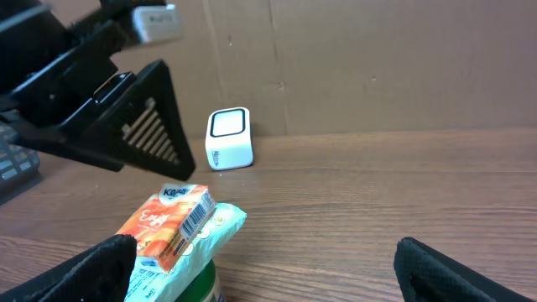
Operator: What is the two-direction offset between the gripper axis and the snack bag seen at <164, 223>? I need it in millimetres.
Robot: left: 78 millimetres, then down: 66 millimetres
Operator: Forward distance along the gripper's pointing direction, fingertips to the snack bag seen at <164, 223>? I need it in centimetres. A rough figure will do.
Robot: 9 centimetres
